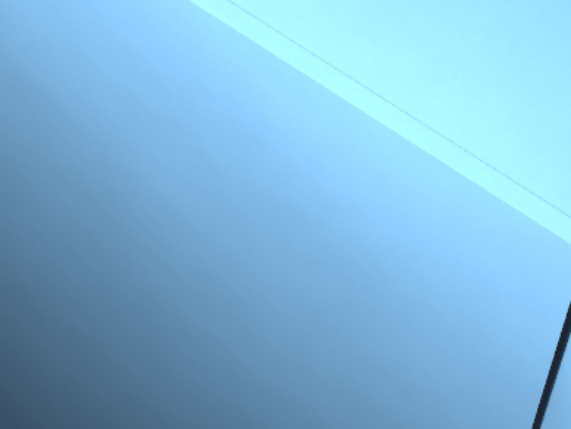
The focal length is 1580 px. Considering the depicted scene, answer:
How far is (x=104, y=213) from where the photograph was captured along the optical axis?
1.569 feet

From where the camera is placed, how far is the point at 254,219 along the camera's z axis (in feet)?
1.336

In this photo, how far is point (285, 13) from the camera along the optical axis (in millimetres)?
341

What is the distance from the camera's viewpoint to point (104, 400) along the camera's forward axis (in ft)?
2.099

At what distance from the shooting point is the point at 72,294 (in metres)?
0.562
